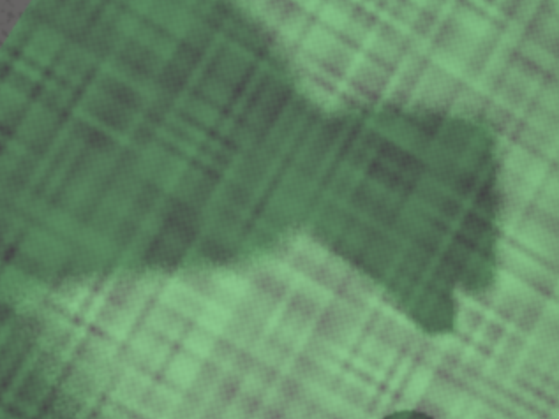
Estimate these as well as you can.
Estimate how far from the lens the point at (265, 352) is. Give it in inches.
7.2 inches
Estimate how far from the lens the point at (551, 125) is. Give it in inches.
7.9 inches
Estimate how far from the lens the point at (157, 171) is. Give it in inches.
7.3 inches
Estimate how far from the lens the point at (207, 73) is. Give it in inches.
7.4 inches
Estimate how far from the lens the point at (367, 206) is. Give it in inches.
7.5 inches
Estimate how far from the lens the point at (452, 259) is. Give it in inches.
7.6 inches
